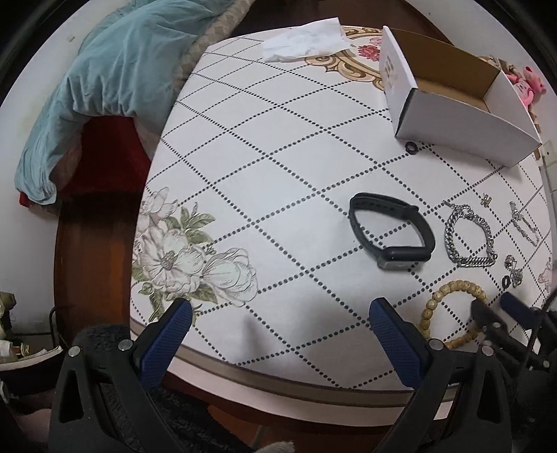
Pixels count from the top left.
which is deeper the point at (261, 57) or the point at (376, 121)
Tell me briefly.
the point at (261, 57)

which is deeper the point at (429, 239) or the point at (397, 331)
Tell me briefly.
the point at (429, 239)

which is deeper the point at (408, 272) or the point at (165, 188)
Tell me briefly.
the point at (165, 188)

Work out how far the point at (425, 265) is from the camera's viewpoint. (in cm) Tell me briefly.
15.1 cm, roughly.

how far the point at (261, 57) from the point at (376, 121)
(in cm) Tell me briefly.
It comes to 19.8 cm.

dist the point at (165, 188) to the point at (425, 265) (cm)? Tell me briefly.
They're about 28.0 cm apart.

